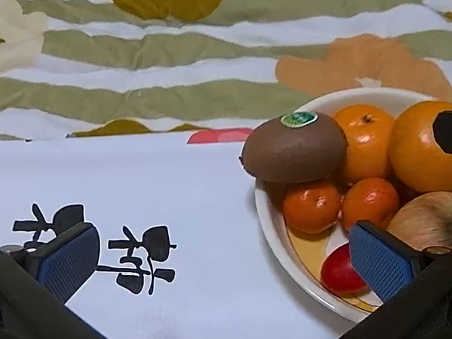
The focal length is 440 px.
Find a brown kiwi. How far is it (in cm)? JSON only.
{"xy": [303, 146], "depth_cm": 25.2}
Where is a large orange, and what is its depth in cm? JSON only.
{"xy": [419, 162], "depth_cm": 23.9}
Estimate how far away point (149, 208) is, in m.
0.31
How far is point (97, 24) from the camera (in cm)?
80.7
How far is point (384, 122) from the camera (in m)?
0.28
